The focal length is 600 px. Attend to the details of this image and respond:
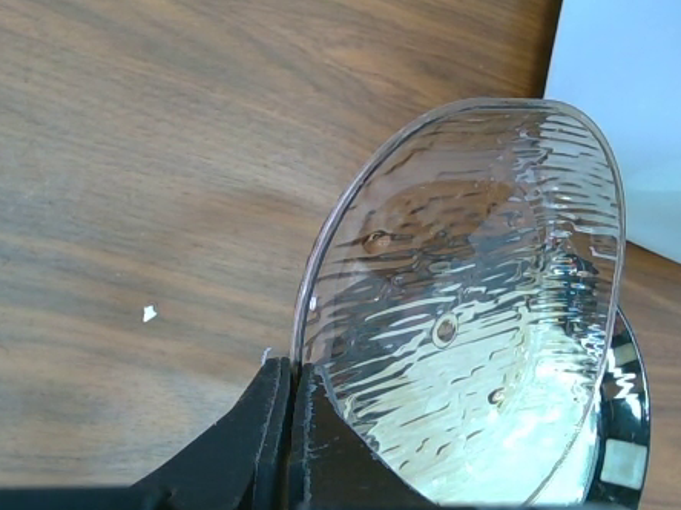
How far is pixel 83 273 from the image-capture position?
255 millimetres

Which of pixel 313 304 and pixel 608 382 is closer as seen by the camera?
pixel 313 304

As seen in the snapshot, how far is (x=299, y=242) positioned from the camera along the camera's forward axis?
0.977ft

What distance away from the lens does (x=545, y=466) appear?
20.1cm

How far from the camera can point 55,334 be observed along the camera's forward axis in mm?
249

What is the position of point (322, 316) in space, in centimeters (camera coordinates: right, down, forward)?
(-0.4, 1.5, 14.5)

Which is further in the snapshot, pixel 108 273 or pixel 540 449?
pixel 108 273

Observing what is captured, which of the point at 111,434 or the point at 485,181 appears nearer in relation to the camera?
the point at 485,181

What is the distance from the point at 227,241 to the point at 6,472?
0.135 metres

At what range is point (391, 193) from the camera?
15.5 centimetres

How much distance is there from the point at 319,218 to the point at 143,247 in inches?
3.44

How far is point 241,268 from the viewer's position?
0.285m

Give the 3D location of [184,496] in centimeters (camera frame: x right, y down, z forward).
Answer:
(-1.9, 2.9, 7.1)

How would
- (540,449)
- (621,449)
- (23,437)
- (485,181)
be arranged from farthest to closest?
(621,449) → (23,437) → (540,449) → (485,181)

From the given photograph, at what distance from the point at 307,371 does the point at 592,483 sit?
0.971ft

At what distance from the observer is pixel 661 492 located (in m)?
0.404

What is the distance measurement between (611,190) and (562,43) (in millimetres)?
162

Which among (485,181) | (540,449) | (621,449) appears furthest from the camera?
(621,449)

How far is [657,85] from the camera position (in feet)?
0.834

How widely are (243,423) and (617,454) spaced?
0.325 meters

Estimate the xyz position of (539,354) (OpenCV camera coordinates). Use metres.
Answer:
(0.066, 0.033, 0.200)

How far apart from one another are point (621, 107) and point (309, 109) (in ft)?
0.481

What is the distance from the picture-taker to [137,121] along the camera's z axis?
267 millimetres
